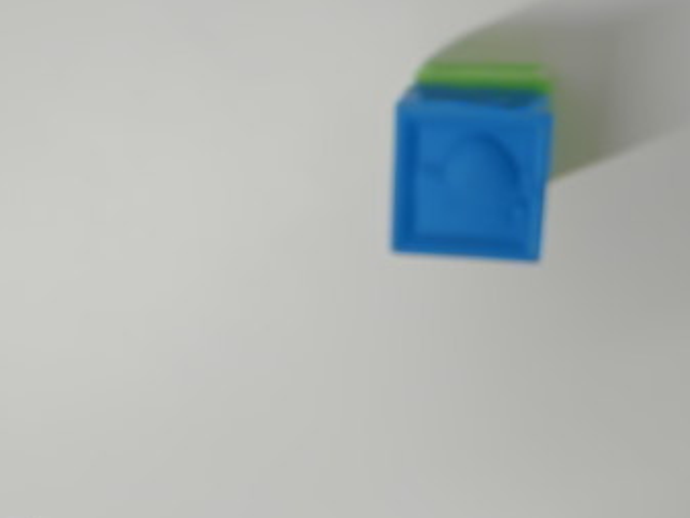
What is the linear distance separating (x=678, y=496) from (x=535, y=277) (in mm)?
133

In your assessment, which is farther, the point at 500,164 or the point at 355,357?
the point at 355,357

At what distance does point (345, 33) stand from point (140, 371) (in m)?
0.186

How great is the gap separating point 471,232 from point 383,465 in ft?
0.589

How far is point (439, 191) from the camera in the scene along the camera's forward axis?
14.29 inches

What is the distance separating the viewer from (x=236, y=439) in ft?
1.672

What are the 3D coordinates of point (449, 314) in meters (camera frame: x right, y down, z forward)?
(0.048, 0.026, 0.480)

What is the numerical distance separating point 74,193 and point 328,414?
6.02 inches

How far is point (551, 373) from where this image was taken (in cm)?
48.1

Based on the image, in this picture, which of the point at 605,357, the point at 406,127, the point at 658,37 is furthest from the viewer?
the point at 605,357

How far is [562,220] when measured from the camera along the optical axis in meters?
0.461

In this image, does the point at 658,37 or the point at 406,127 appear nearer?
the point at 406,127

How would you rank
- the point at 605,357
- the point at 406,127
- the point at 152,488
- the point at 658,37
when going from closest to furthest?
the point at 406,127 → the point at 658,37 → the point at 605,357 → the point at 152,488

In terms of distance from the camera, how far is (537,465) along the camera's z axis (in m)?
0.494

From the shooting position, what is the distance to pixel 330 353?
49.2 centimetres

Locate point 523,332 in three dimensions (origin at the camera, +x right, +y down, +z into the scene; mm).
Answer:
(83, 34, 477)

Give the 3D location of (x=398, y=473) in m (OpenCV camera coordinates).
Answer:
(0.026, 0.105, 0.504)

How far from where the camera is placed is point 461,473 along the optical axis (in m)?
0.500

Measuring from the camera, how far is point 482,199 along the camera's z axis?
1.184 feet

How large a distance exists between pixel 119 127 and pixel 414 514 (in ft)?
0.749

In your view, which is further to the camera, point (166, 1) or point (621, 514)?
point (621, 514)

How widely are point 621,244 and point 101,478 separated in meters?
0.275

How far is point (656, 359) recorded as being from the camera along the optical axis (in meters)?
0.472
